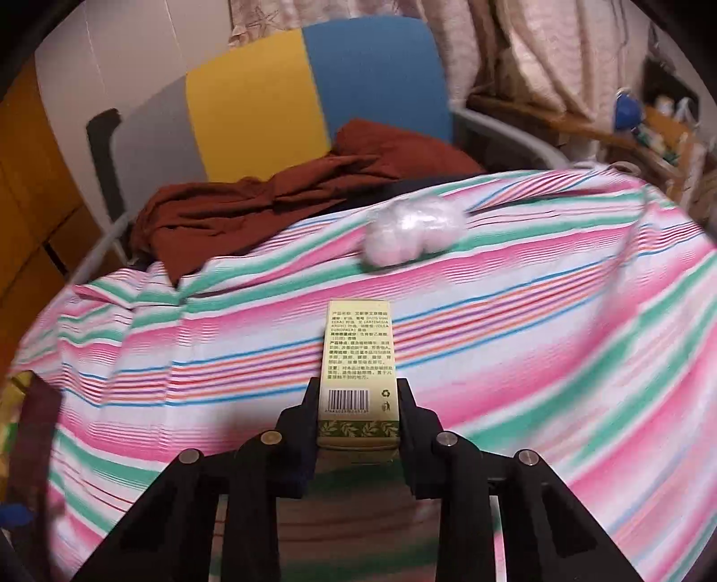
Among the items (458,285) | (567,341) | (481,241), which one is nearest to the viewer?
(567,341)

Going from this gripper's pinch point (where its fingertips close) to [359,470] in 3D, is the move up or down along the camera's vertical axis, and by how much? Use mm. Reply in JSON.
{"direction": "down", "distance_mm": 34}

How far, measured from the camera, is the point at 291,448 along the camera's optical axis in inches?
2.97

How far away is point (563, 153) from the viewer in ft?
1.844

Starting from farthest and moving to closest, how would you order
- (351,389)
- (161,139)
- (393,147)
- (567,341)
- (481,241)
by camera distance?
(161,139) > (393,147) > (481,241) > (567,341) > (351,389)

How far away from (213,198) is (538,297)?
1.003ft

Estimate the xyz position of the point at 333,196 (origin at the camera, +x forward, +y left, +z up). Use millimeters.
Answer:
(249, 23, 113)

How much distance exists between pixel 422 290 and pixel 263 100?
2.466ft

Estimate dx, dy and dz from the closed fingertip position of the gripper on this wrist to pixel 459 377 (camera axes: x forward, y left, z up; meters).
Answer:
(0.003, -0.051, 0.004)

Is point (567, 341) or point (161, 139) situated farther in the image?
point (161, 139)

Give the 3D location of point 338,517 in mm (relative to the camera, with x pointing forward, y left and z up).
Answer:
(96, 8, -89)

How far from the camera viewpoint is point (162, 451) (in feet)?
0.398

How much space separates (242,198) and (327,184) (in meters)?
0.093

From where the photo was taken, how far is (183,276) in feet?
0.673

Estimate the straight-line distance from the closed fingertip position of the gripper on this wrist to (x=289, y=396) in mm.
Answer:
40

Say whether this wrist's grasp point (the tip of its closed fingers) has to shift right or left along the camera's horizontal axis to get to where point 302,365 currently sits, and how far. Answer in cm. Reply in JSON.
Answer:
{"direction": "left", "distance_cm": 3.2}

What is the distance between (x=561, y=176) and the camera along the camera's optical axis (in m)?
0.225

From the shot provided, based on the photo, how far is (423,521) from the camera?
89 millimetres

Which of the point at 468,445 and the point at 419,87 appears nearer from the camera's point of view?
the point at 468,445

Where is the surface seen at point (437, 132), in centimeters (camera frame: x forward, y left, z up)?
(65.8, -23.6, 53.2)

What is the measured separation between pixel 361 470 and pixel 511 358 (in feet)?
0.317

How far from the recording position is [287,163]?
682mm

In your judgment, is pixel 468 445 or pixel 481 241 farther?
pixel 481 241

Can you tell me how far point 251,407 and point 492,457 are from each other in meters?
0.122

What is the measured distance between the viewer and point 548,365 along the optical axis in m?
0.123

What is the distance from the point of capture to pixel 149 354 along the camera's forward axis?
173mm

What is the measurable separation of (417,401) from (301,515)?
79 millimetres
